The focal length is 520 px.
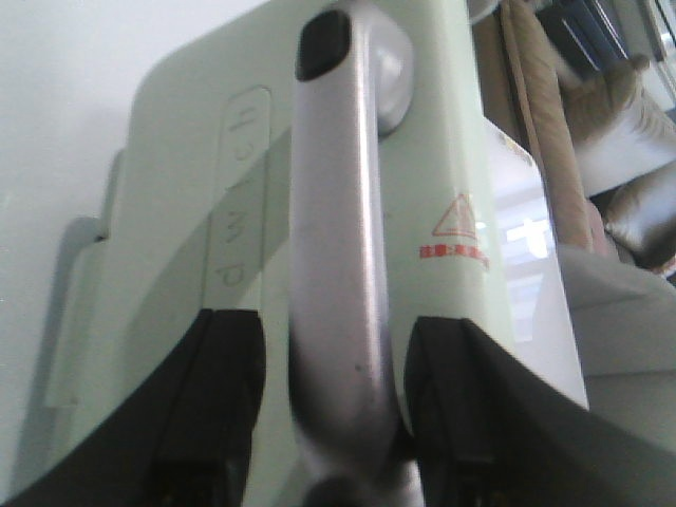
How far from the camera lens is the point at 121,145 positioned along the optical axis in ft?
1.142

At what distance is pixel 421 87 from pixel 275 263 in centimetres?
7.0

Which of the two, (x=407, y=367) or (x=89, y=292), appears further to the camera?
(x=89, y=292)

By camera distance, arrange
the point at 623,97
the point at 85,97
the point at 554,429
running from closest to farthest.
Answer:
1. the point at 554,429
2. the point at 85,97
3. the point at 623,97

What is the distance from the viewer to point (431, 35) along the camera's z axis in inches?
6.11

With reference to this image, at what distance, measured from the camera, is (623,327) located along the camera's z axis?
3.062 ft

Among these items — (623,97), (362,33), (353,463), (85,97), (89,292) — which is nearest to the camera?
(353,463)

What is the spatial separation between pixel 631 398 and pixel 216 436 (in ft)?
3.261

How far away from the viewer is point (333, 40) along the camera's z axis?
0.123 meters

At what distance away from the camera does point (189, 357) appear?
0.309 feet

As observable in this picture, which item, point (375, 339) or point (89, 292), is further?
point (89, 292)

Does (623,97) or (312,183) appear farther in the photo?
(623,97)

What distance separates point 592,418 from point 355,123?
0.237 ft

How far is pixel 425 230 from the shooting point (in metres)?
0.136

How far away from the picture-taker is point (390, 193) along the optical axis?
0.143 meters

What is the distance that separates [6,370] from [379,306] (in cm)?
24.4

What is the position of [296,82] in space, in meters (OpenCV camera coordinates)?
(-0.010, -0.036, 0.126)

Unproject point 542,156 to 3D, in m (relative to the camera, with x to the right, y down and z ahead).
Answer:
(0.559, -0.201, 1.431)

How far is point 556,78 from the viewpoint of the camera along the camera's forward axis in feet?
5.102

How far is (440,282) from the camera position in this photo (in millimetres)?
129

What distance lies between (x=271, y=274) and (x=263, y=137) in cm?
5.2

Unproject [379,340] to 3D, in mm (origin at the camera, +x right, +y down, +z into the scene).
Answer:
(8, 22, 101)

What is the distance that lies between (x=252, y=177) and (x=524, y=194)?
0.819 metres
